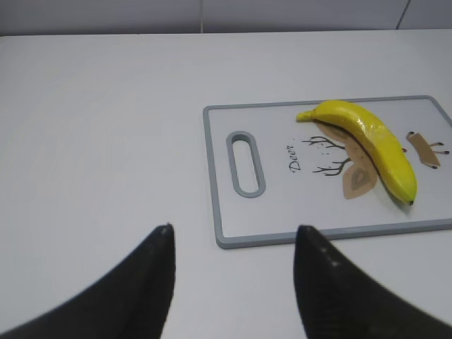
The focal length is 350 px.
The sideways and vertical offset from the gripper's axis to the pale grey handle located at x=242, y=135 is 17 mm to the right and 66 mm down.
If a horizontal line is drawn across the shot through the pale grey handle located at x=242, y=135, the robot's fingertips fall below it.
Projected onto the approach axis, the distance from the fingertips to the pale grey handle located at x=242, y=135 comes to 366 mm.
